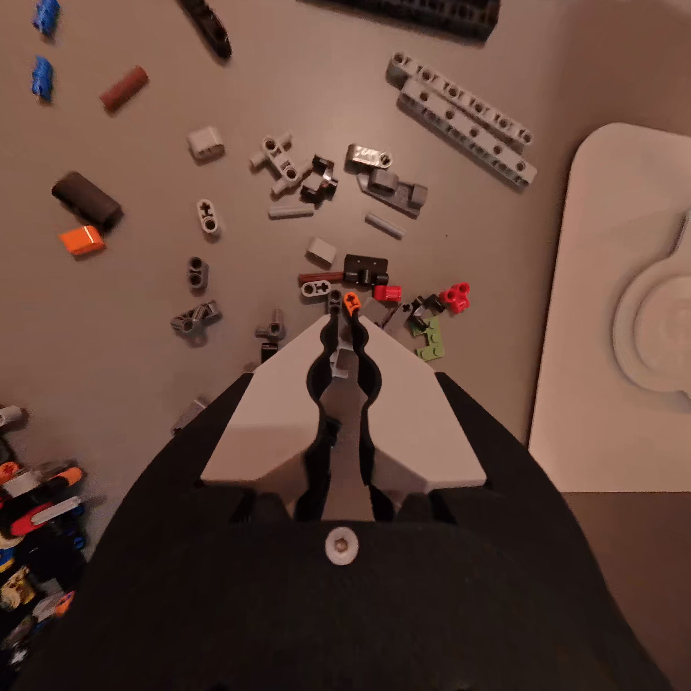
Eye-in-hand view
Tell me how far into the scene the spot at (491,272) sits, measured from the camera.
17.3 centimetres
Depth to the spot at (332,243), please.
15.9 centimetres
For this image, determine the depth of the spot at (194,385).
15.6 centimetres
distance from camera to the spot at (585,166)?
16.9 centimetres
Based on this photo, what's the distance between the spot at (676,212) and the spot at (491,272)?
12.5 centimetres
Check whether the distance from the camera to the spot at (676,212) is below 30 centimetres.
yes
